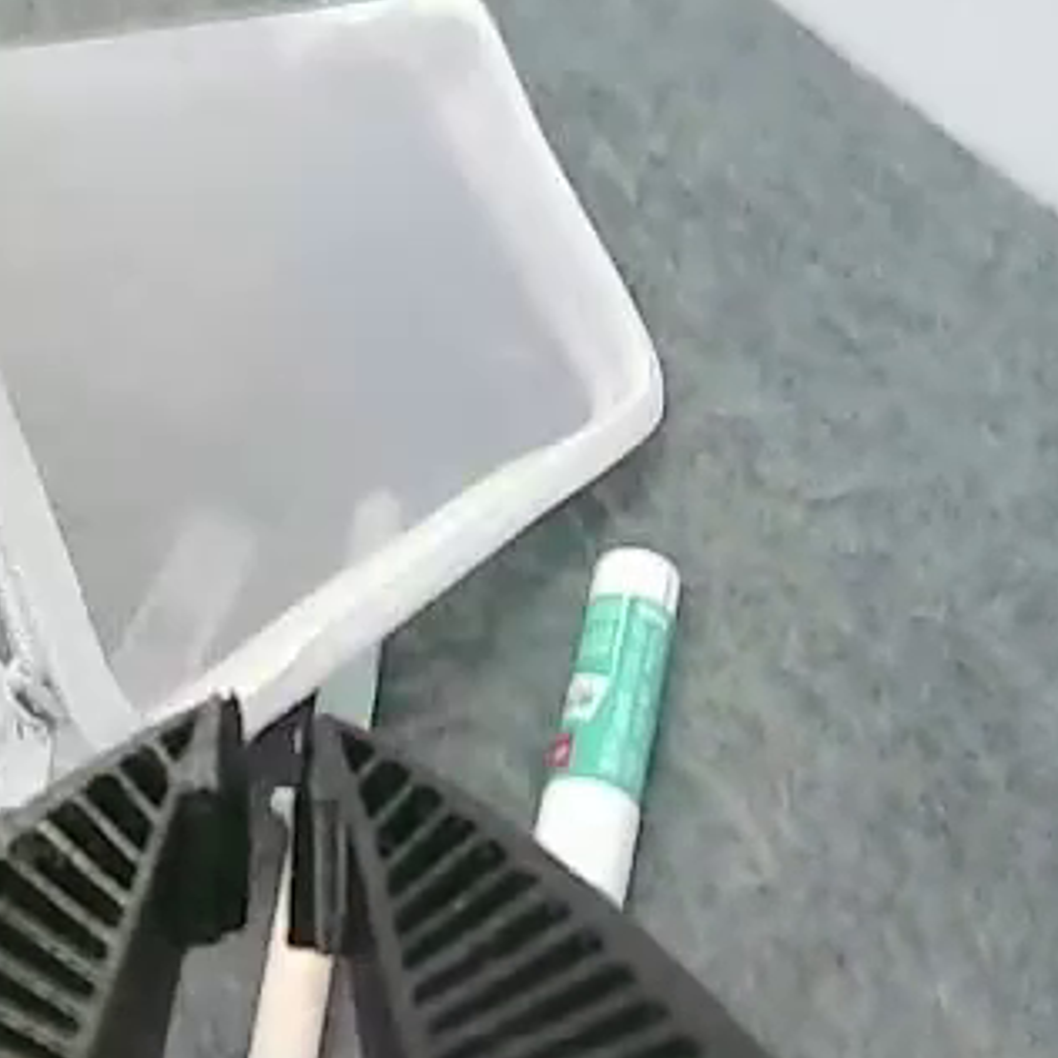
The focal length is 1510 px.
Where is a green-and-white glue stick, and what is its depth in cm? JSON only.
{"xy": [611, 704], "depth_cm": 33.8}
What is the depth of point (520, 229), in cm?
41.7
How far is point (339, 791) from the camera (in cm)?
11.9
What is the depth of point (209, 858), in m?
0.118
